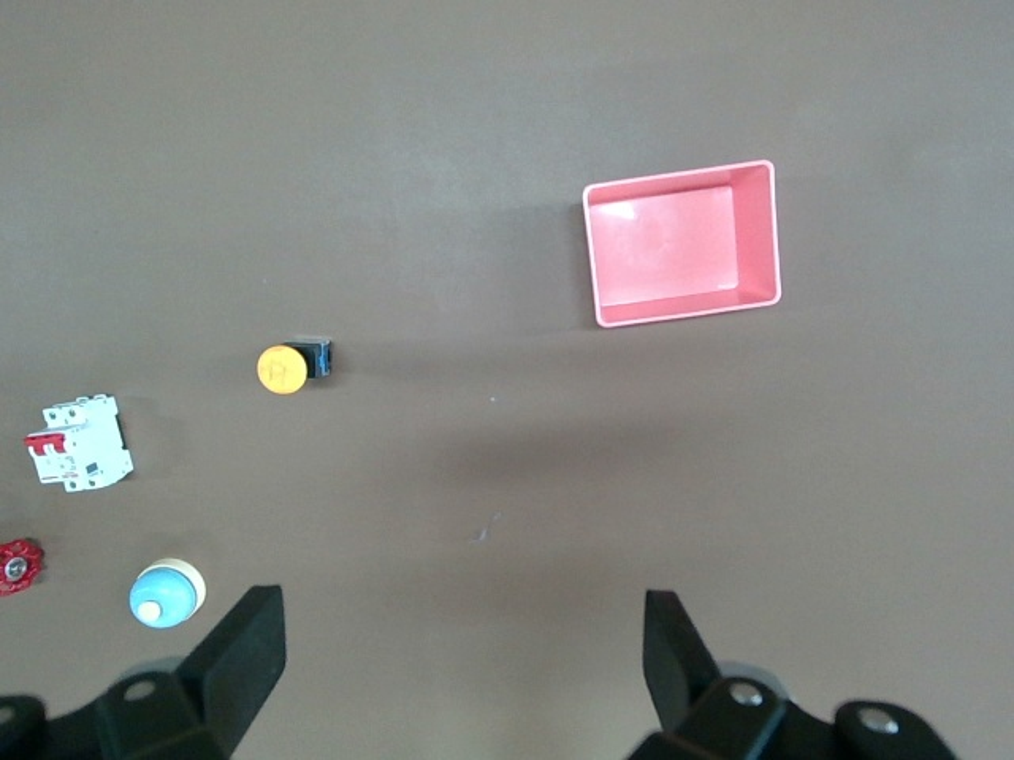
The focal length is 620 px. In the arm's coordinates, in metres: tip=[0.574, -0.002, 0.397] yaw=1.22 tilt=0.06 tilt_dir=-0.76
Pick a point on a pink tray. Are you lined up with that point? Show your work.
Pink tray: at (685, 241)
Going straight down, the gripper lands at: (505, 372)
Offset right in the image ≈ 0.159 m
Offset up in the image ≈ 0.116 m
Image right, in the arm's axes = (cos(yaw), sin(yaw)) = (cos(1.22), sin(1.22)) = (0.344, 0.939)
Image up, in the arm's axes = (-sin(yaw), cos(yaw)) = (-0.939, 0.344)
Move = offset right × image right + offset up × image up = 0.159 × (0.344, 0.939) + 0.116 × (-0.939, 0.344) = (-0.054, 0.189) m
New position = tip + move = (0.574, -0.002) + (-0.054, 0.189) = (0.520, 0.187) m
Length of the move = √((-0.054)² + 0.189²) = 0.197 m
Lined up (within 0.02 m)? 0.197 ≥ 0.02, so no
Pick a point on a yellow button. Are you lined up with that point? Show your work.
Yellow button: at (282, 371)
Going straight down, the gripper lands at: (505, 372)
Offset right in the image ≈ -0.173 m
Offset up in the image ≈ 0.016 m
Image right, in the arm's axes = (cos(yaw), sin(yaw)) = (cos(1.22), sin(1.22)) = (0.344, 0.939)
Image up, in the arm's axes = (-sin(yaw), cos(yaw)) = (-0.939, 0.344)
Move = offset right × image right + offset up × image up = -0.173 × (0.344, 0.939) + 0.016 × (-0.939, 0.344) = (-0.075, -0.157) m
New position = tip + move = (0.574, -0.002) + (-0.075, -0.157) = (0.499, -0.159) m
Length of the move = √((-0.075)² + (-0.157)²) = 0.174 m
Lined up (within 0.02 m)? 0.174 ≥ 0.02, so no
